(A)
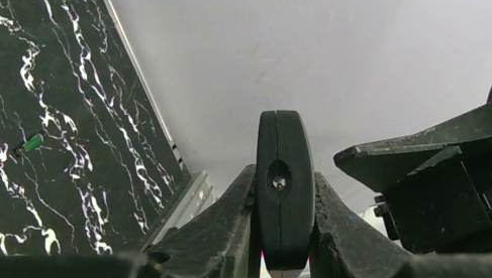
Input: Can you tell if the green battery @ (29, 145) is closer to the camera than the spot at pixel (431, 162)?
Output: no
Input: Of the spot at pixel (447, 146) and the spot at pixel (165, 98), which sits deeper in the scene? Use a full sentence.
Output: From the camera's viewpoint, the farther of the spot at pixel (447, 146) and the spot at pixel (165, 98) is the spot at pixel (165, 98).
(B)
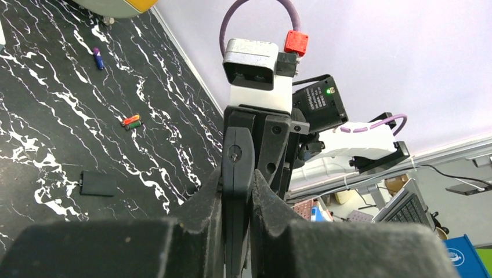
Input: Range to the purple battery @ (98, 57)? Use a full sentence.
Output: The range from the camera to the purple battery @ (98, 57) is 0.497 meters.
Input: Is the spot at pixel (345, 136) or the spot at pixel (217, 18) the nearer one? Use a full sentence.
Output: Between the spot at pixel (345, 136) and the spot at pixel (217, 18), the one that comes first in depth is the spot at pixel (345, 136).
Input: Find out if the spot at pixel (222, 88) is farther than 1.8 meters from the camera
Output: no
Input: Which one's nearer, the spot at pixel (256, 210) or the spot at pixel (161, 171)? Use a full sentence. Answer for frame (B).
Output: Between the spot at pixel (256, 210) and the spot at pixel (161, 171), the lens is nearest to the spot at pixel (256, 210).
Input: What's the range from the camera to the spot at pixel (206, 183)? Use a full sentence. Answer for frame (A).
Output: Seen from the camera, the spot at pixel (206, 183) lies at a depth of 0.898 meters.
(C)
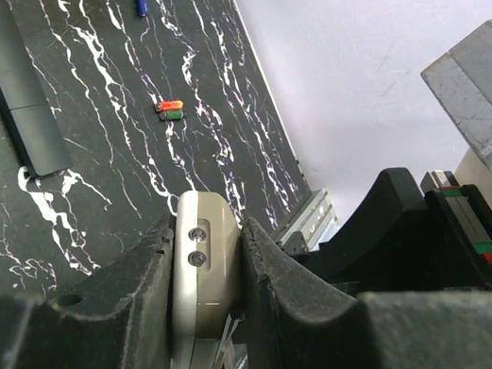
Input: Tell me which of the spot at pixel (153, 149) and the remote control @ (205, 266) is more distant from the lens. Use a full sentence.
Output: Between the remote control @ (205, 266) and the spot at pixel (153, 149), the one that lies farther from the camera is the spot at pixel (153, 149).
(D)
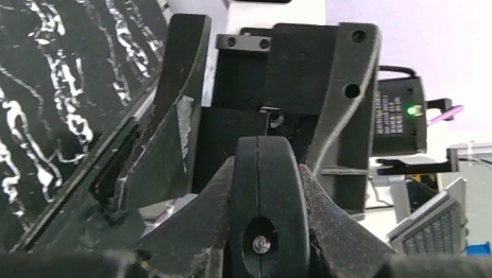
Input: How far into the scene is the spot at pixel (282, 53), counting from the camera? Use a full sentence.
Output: The spot at pixel (282, 53) lies at roughly 0.251 meters from the camera.
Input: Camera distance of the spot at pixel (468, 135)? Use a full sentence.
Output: The spot at pixel (468, 135) has a depth from the camera of 0.817 meters.
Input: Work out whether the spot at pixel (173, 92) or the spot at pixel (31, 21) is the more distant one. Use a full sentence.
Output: Of the spot at pixel (173, 92) and the spot at pixel (31, 21), the more remote from the camera is the spot at pixel (31, 21).
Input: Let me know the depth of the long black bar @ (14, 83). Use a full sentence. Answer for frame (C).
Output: Looking through the camera, the long black bar @ (14, 83) is about 0.305 meters away.
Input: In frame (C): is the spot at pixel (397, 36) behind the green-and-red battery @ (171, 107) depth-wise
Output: yes
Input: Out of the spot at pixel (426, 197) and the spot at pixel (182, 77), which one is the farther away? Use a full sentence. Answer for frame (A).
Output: Between the spot at pixel (426, 197) and the spot at pixel (182, 77), the more distant from the lens is the spot at pixel (182, 77).
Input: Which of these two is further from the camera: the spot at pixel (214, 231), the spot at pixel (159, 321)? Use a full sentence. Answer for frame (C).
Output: Of the spot at pixel (214, 231) and the spot at pixel (159, 321), the more remote from the camera is the spot at pixel (214, 231).
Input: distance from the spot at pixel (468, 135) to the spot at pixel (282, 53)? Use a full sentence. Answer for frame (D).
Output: The spot at pixel (282, 53) lies at a distance from the spot at pixel (468, 135) of about 0.687 meters.
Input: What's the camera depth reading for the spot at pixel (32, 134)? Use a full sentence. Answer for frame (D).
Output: The camera is separated from the spot at pixel (32, 134) by 0.480 meters.
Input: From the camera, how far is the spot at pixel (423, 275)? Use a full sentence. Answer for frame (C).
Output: The distance from the camera to the spot at pixel (423, 275) is 0.159 meters.
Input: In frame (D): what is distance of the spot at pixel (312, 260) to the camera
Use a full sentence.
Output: The distance between the lens and the spot at pixel (312, 260) is 0.085 meters.
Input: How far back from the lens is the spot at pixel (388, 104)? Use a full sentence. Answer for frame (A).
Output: Relative to the camera, the spot at pixel (388, 104) sits at a depth of 0.765 meters.
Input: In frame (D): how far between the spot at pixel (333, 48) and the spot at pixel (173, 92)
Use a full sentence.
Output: The spot at pixel (333, 48) and the spot at pixel (173, 92) are 0.087 meters apart.
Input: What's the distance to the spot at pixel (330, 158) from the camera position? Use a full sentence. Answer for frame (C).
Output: In camera coordinates, the spot at pixel (330, 158) has a depth of 0.836 meters.
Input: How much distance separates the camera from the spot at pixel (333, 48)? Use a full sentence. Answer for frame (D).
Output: The spot at pixel (333, 48) is at a depth of 0.241 meters.
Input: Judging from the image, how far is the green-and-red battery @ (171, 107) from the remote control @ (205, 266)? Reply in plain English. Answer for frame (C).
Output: Straight-line distance, the green-and-red battery @ (171, 107) to the remote control @ (205, 266): 0.387 meters.
